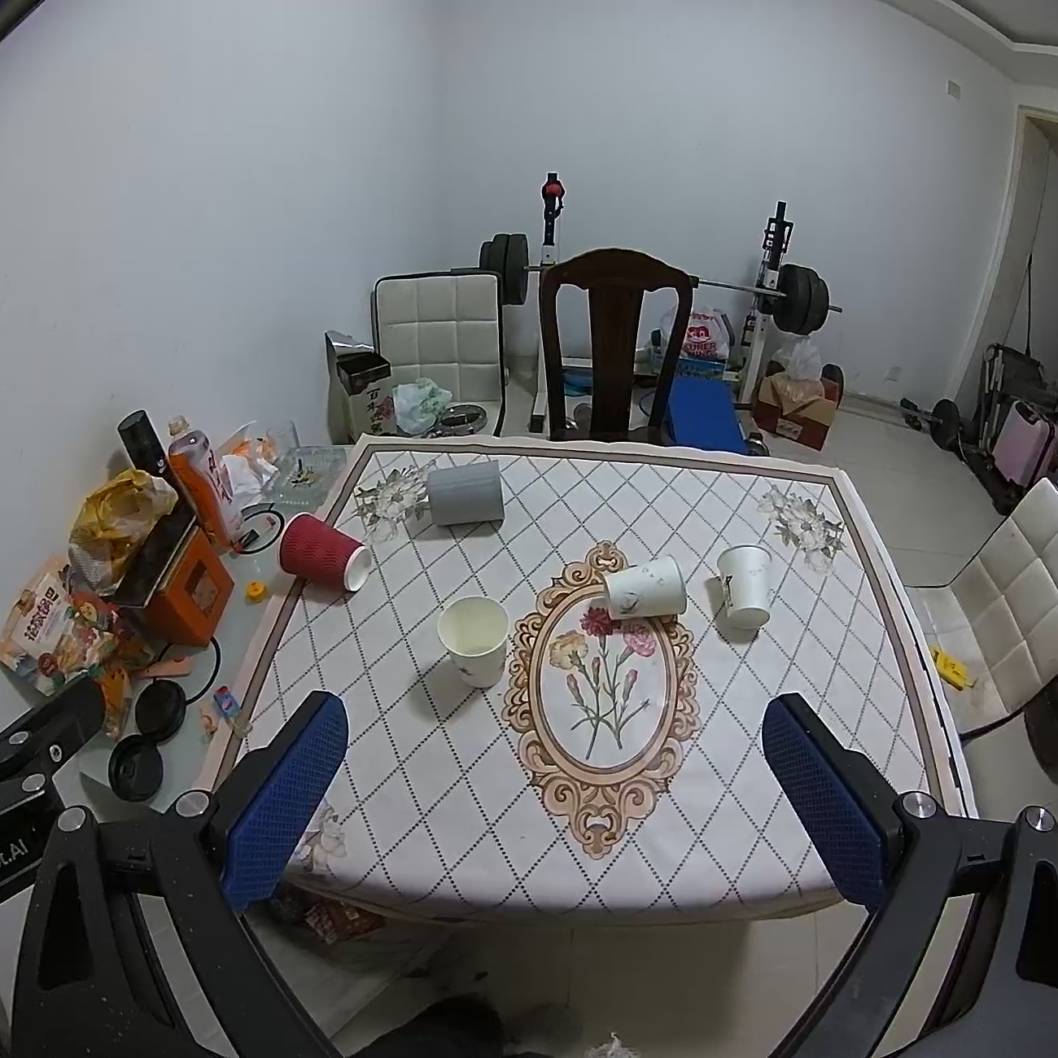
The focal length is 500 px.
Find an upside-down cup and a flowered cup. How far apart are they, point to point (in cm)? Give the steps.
Upside-down cup: at (742, 587), depth ≈ 58.6 cm
Flowered cup: at (645, 587), depth ≈ 58.0 cm
Offset across the image ≈ 12.5 cm
Depth offset = 58.6 − 58.0 = 0.6 cm
Distance = √(offset across the image² + depth offset²) = √(12.5² + 0.6²) = 12.5 cm
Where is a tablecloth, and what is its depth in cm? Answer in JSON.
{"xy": [436, 781], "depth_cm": 47.1}
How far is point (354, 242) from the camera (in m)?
1.193
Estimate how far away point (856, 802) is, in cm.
7.2
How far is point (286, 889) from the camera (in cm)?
57.3
